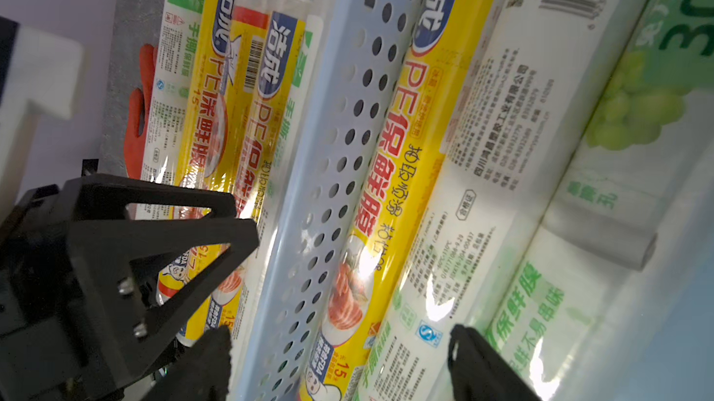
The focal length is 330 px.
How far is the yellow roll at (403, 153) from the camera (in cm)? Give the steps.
Actual size ≈ 3.4 cm
Edge pixels: (378, 144), (440, 167)
Apparent size = √((440 − 378)² + (167 − 144)²) = 66 px
Distance from the camera = focal length × actual size / apparent size = 330 × 3.4 / 66 = 17.0 cm
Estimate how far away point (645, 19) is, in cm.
11.3
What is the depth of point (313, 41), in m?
0.188
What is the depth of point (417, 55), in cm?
16.1
